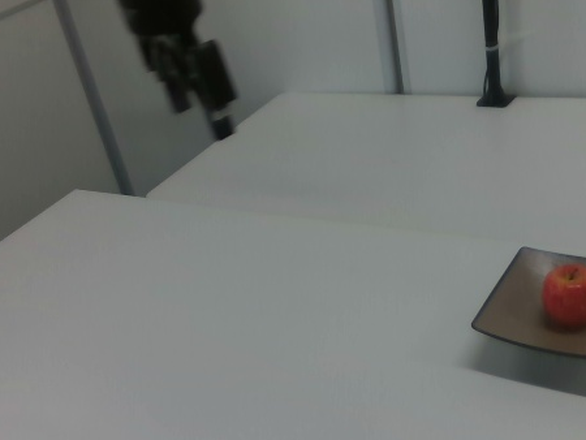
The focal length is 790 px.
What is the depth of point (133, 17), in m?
0.722
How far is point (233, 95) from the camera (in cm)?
75.0
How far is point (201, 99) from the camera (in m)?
0.761
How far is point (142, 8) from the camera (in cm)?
71.2
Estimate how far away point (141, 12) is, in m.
0.715
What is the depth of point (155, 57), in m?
0.782
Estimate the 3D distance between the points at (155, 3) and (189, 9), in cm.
3.3
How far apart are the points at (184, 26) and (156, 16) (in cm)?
2.7
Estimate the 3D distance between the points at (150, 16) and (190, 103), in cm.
15.3
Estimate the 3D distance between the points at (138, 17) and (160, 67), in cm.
8.6
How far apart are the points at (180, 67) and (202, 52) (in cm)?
4.5
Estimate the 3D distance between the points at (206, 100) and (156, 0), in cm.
10.1
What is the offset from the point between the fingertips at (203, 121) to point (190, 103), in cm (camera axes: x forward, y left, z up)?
3.1, 1.9, 2.5
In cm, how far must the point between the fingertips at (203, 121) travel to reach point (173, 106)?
4.6
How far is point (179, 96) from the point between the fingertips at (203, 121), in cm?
4.6
